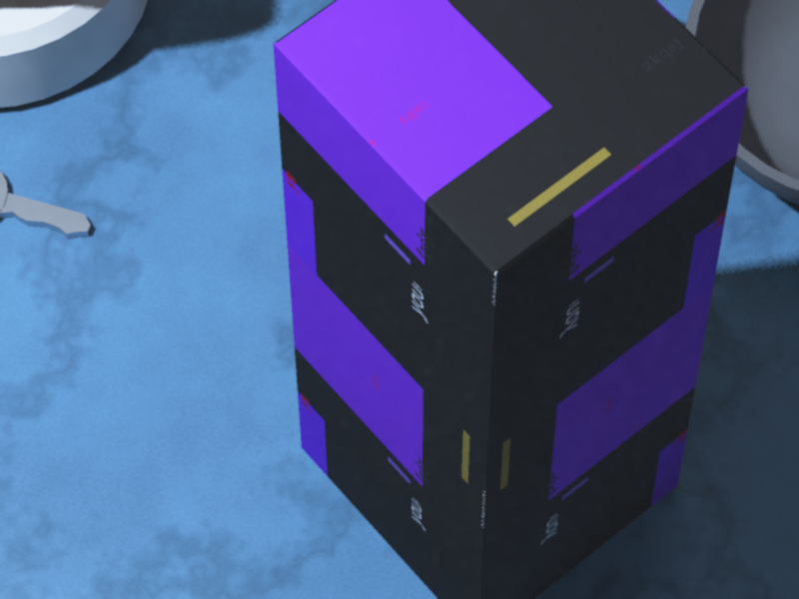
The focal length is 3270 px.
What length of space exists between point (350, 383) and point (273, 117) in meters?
0.14

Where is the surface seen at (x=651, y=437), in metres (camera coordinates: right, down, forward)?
(0.064, 0.035, 0.825)

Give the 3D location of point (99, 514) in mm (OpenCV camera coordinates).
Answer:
(-80, 57, 870)

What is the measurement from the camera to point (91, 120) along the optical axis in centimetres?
92.6

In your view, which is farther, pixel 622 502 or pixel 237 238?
pixel 237 238

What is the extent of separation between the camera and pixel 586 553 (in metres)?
0.86

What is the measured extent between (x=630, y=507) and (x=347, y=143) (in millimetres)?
198

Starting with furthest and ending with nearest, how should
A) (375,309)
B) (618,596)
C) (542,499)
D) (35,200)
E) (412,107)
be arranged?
(35,200)
(618,596)
(542,499)
(375,309)
(412,107)

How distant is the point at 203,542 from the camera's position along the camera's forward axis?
866 millimetres

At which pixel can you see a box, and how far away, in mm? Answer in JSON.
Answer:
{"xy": [500, 269], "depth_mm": 670}

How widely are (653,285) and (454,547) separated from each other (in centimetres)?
10.8

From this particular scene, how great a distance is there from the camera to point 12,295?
0.90m

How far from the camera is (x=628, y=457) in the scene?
2.702ft

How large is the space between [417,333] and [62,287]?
193 millimetres

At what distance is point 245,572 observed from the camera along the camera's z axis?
0.86 meters

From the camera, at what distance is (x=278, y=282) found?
90.2cm

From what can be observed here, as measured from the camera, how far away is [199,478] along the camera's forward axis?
0.88m

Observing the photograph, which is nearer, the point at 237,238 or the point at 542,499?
the point at 542,499
